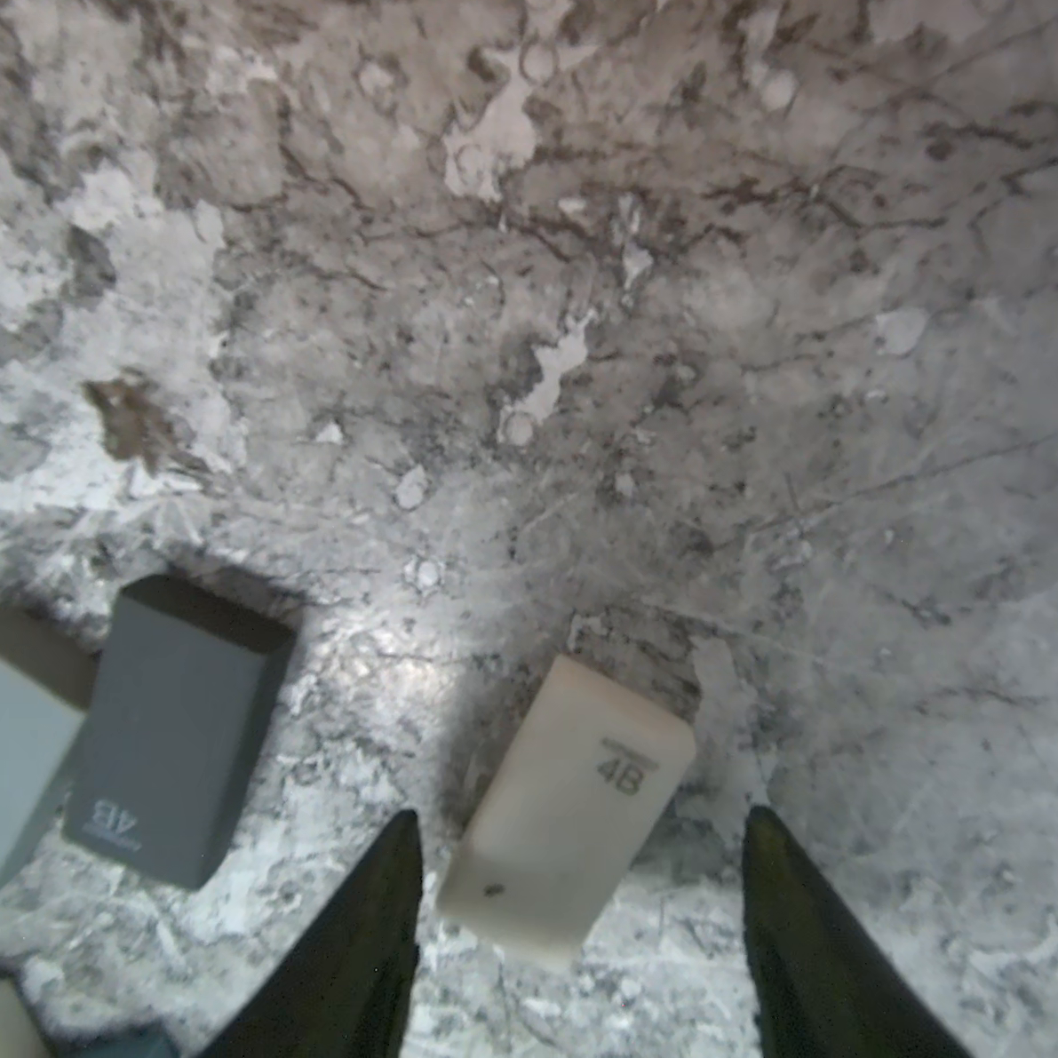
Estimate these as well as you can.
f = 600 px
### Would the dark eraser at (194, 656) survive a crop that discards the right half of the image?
yes

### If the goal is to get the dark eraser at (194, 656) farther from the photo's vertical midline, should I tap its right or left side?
right

